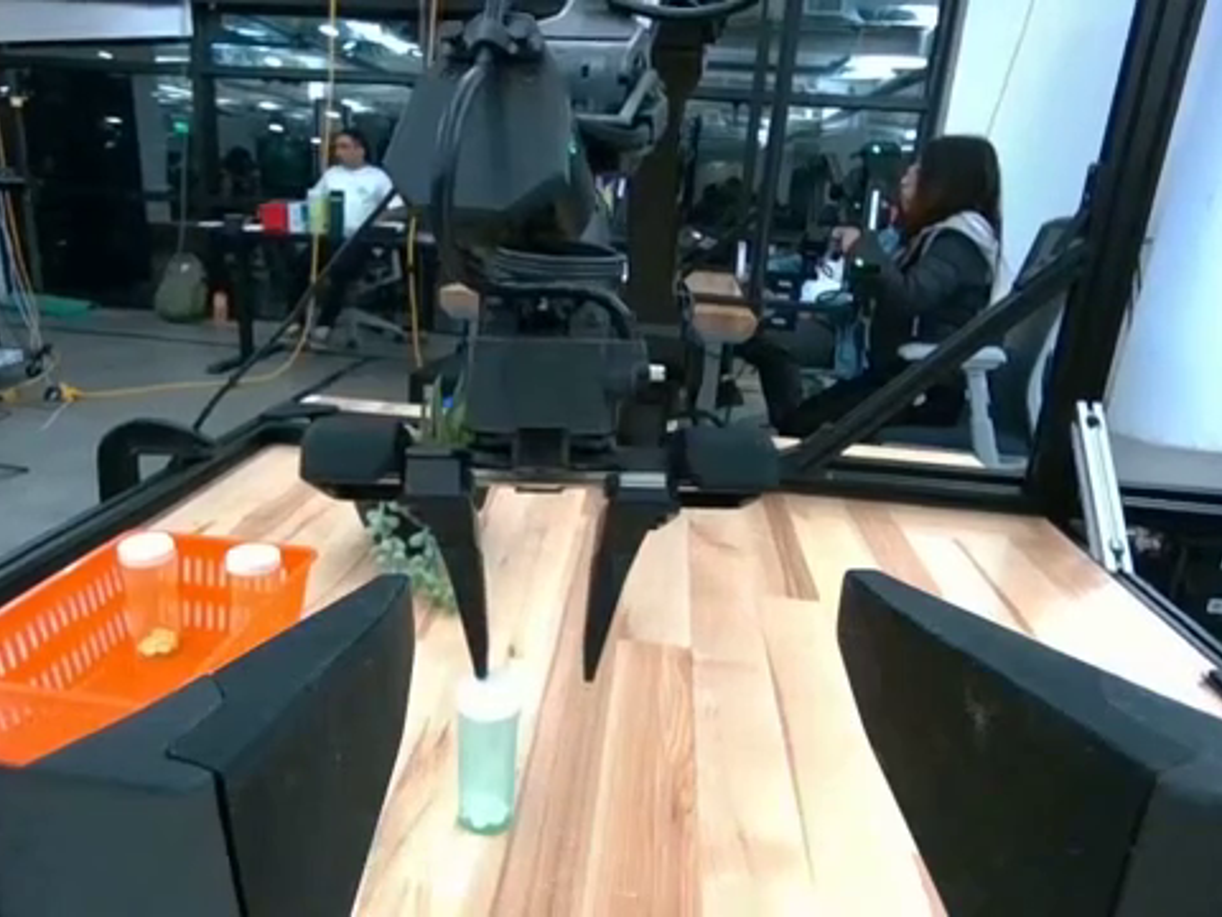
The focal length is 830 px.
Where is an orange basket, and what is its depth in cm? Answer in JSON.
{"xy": [49, 653], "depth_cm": 38.9}
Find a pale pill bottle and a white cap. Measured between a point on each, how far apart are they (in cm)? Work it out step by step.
Pale pill bottle: pixel (151, 571), depth: about 42.1 cm
White cap: pixel (253, 559), depth: about 41.9 cm
Offset in the image plane: about 5.4 cm
Depth offset = 42.1 - 41.9 = 0.2 cm
Straight-line distance = sqrt(offset in the image plane^2 + depth offset^2) = sqrt(5.4^2 + 0.2^2) = 5.4 cm
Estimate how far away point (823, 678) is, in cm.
46.5
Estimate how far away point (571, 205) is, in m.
0.287
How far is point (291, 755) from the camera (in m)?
0.070
